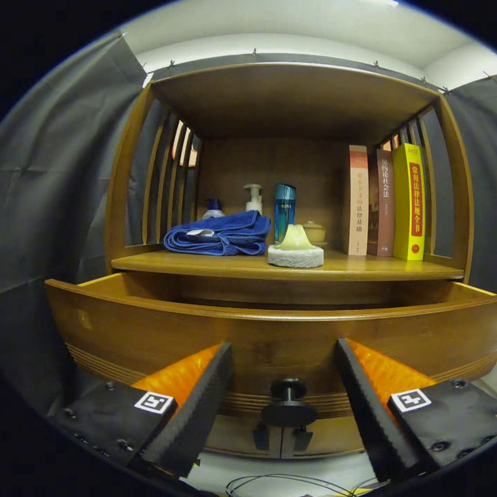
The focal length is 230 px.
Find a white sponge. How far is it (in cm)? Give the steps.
Location: (306, 257)
Endpoints: (267, 255), (323, 258)
Size in the image = √((323 - 267)² + (258 - 255)²) = 56 px
Physical size ≈ 7.5 cm
Distance from the camera = focal length · physical size / size in the image = 230 · 7.5 / 56 = 30.8 cm
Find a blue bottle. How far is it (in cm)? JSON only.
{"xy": [284, 190], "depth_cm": 55.4}
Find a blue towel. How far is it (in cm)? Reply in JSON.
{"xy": [241, 228], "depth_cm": 40.7}
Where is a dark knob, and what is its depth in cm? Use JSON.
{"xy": [290, 413], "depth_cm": 10.2}
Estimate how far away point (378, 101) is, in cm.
34.1
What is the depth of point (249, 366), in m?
0.148
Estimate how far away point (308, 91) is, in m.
0.344
